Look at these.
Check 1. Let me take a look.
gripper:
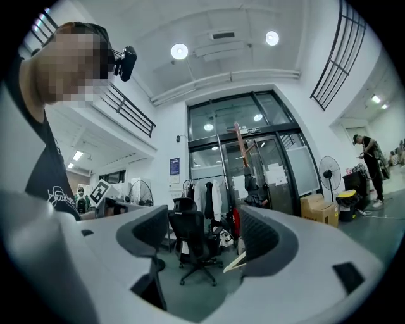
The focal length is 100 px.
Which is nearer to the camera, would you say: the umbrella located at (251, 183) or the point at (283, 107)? The umbrella located at (251, 183) is in front.
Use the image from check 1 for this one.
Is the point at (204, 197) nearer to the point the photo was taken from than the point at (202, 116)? yes
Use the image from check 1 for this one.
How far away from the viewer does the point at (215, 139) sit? The depth is 2.54 metres.
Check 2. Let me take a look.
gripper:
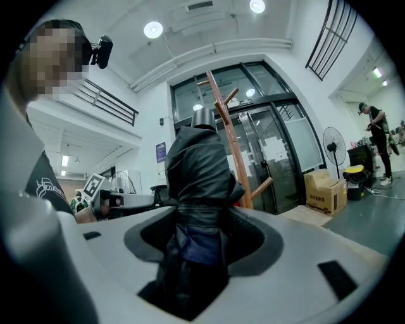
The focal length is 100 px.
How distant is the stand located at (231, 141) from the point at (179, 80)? I'd say 3.51 metres.
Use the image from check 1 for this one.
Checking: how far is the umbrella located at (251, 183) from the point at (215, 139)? About 2.15 metres apart.
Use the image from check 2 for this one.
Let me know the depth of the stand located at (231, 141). About 0.34 metres.
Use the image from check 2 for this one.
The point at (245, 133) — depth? I'd estimate 1.91 metres.
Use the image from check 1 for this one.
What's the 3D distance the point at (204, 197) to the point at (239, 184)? 0.89 metres or so.
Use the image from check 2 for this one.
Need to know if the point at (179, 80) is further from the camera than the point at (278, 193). yes
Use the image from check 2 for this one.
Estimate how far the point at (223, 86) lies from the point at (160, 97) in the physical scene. ~1.84 metres
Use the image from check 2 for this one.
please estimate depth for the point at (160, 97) Approximately 2.37 metres.
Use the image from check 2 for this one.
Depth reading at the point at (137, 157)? Approximately 2.27 metres.
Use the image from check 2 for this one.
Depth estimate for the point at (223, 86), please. Somewhere near 2.33 metres.
